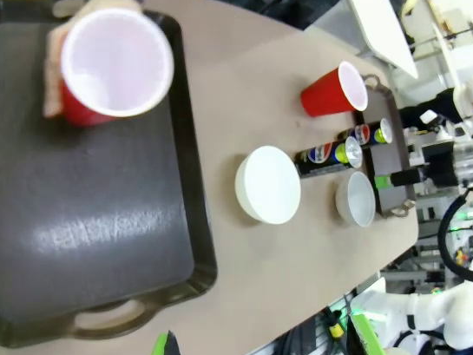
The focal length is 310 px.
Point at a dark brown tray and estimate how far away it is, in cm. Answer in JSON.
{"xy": [88, 217], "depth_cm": 31.5}
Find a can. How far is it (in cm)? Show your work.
Pixel: (336, 156)
Edge pixels: (325, 144), (331, 172)
Apparent span = sqrt((331 - 325)^2 + (172 - 144)^2) = 29 px
Real span: about 4.9 cm
Depth = focal length * real span / apparent span = 310 * 4.9 / 29 = 52.4 cm
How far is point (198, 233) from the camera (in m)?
0.396
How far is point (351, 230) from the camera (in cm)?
66.9
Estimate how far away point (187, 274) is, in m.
0.392
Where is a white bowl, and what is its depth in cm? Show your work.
Pixel: (266, 180)
Edge pixels: (268, 146), (268, 222)
Apparent span = 222 - 146 = 76 px
Real span: about 11.0 cm
Depth = focal length * real span / apparent span = 310 * 11.0 / 76 = 44.9 cm
